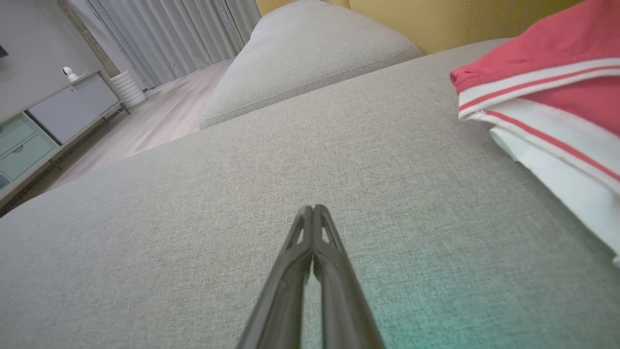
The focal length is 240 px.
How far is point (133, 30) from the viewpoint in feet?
9.522

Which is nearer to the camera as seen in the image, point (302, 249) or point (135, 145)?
point (302, 249)

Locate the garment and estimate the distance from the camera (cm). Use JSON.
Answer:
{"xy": [547, 101], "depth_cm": 12.9}

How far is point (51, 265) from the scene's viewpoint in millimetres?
219

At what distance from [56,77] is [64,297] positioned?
3.215m

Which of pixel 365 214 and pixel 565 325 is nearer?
pixel 565 325

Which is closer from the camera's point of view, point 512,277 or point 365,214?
point 512,277

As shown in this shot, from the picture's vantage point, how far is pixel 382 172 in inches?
6.88

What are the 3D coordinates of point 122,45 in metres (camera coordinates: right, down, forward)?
(-2.449, -1.938, 3.000)

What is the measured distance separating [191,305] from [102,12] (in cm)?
424.2

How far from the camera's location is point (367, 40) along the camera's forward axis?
533 mm

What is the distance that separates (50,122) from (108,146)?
425 mm

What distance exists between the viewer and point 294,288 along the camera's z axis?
0.225 ft

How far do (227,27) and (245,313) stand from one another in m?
3.699

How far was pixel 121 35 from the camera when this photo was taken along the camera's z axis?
291.9 cm

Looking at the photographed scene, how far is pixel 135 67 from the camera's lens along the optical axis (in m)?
3.176

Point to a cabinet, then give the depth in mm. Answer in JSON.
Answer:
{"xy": [54, 121], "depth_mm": 1763}

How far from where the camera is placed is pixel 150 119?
2.091 meters

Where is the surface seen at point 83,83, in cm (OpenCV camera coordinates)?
(-206.8, -101.1, 207.6)
